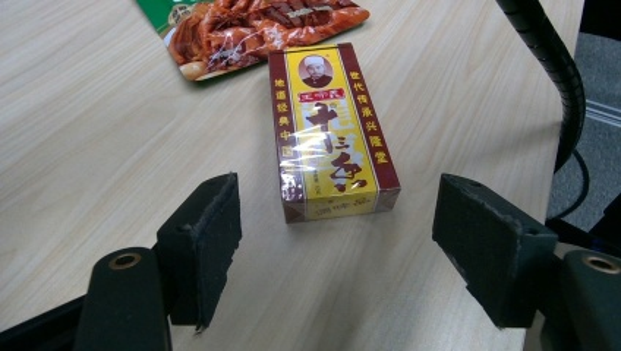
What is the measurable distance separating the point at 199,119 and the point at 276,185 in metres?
0.076

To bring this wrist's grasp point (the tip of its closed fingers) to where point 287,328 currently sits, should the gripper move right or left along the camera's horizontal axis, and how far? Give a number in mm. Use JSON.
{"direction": "left", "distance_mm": 20}

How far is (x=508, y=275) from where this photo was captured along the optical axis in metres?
0.070

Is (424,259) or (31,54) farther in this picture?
(31,54)

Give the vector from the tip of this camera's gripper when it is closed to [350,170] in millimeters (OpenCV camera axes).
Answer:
(11, -10, 47)

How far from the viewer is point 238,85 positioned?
0.758ft

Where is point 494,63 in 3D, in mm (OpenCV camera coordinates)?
(140, -86, 241)

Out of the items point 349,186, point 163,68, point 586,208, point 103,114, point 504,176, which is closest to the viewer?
point 349,186

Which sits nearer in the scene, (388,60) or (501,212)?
(501,212)

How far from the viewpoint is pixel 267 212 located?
0.174m

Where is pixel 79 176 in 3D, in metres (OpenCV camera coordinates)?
(-0.138, 0.000, 0.189)

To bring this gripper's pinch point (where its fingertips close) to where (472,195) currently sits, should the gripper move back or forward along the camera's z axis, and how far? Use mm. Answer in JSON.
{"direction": "back", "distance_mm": 29}

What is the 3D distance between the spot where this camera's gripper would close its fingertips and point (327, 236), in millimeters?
58

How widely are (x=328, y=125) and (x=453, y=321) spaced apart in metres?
0.114

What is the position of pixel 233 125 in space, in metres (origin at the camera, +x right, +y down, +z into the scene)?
(-0.051, -0.034, 0.210)

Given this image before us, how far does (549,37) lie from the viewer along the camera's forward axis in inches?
5.19

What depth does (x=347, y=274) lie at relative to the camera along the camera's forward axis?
0.511 feet

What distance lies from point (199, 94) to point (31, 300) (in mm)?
150

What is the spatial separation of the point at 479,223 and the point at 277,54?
0.175m

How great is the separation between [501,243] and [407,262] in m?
0.091

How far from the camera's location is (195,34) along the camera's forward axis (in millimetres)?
251

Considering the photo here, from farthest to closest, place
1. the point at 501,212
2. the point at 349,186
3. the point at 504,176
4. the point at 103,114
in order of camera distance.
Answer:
1. the point at 103,114
2. the point at 504,176
3. the point at 349,186
4. the point at 501,212

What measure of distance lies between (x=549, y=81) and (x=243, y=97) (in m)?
0.222

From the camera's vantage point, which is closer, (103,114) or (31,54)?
(103,114)

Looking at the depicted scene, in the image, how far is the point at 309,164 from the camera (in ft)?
0.535

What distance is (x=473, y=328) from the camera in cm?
14.2

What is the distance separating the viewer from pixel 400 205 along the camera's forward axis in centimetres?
17.6
